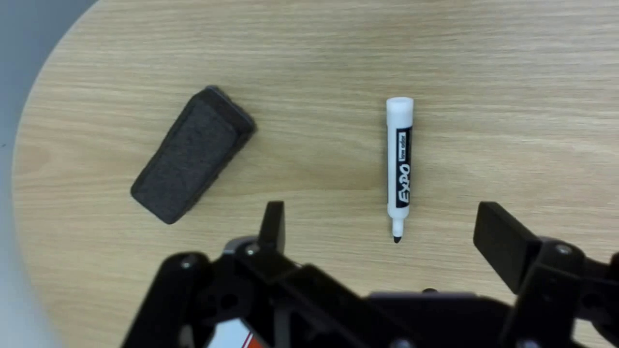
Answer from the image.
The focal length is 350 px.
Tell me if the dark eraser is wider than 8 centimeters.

no

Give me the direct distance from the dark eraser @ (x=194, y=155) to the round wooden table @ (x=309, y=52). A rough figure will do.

12 centimeters

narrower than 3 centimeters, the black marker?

yes

